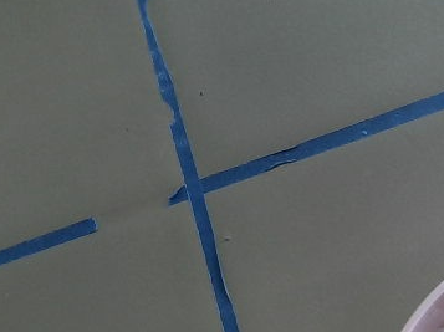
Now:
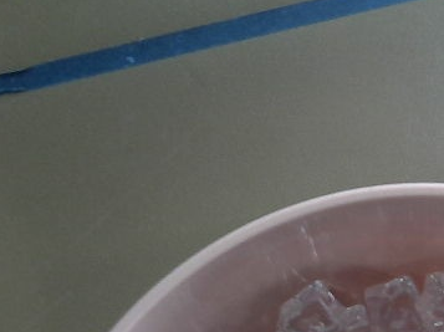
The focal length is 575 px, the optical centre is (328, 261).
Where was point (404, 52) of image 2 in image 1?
out of view
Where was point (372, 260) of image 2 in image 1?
out of view
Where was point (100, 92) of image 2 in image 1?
[345, 157]
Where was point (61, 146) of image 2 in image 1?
[322, 196]
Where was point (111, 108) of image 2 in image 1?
[354, 167]
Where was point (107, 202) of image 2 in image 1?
[356, 232]
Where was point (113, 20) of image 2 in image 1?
[351, 106]
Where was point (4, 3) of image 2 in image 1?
[278, 102]
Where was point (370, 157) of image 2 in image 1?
out of view
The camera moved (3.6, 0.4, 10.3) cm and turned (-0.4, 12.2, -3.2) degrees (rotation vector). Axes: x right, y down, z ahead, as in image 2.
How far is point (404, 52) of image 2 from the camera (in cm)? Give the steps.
Match in image 1: out of view, so can't triangulate
Estimated depth ≈ 24.9 cm
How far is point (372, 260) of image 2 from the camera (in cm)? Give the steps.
Match in image 1: out of view, so can't triangulate
Estimated depth ≈ 19.1 cm
